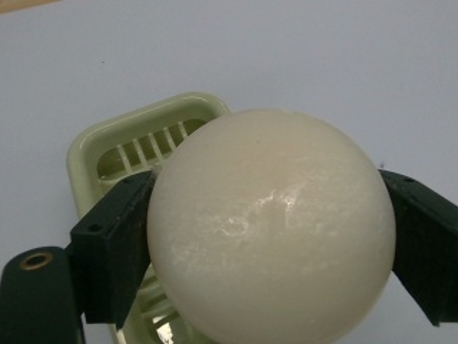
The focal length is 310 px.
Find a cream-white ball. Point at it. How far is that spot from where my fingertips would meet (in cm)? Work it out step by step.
Where the fingertips would meet: at (258, 192), depth: about 11.4 cm
Cream-white ball: at (271, 217), depth: about 7.1 cm
Forward = object depth - fingertip depth = 7.1 - 11.4 = -4.3 cm
Right of the fingertips: about -0.1 cm
Down from the fingertips: about 0.3 cm
Straight-line distance = sqrt(forward^2 + right^2 + down^2) = sqrt((-4.3)^2 + (-0.1)^2 + 0.3^2) = 4.3 cm
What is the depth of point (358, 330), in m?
0.14
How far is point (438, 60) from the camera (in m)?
0.23
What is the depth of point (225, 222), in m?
0.07
